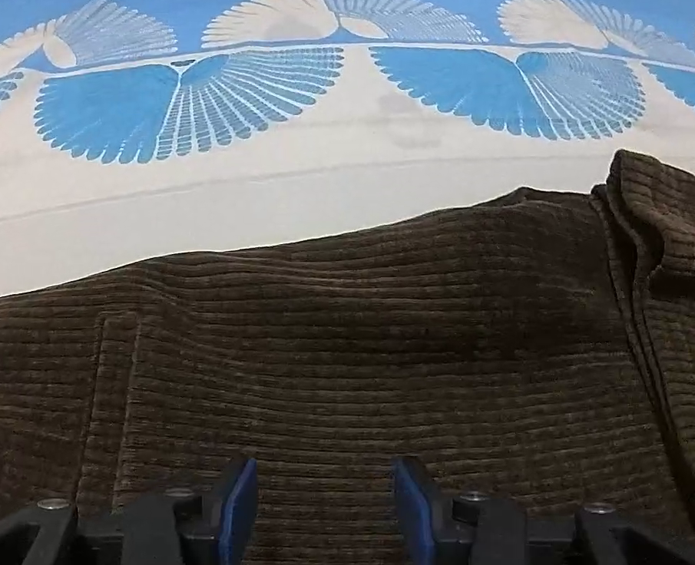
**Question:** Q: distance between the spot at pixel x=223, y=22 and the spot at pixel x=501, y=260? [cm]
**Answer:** Just about 41.8 centimetres.

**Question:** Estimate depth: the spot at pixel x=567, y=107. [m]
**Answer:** The depth is 0.445 metres.

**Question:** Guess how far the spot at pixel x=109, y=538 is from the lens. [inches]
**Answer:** The depth is 3.3 inches.

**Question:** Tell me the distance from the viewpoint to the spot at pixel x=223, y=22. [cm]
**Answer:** Close to 52.5 centimetres.

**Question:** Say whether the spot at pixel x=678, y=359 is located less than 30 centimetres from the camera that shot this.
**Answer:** Yes.

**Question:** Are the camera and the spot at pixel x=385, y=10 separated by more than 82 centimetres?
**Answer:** No.

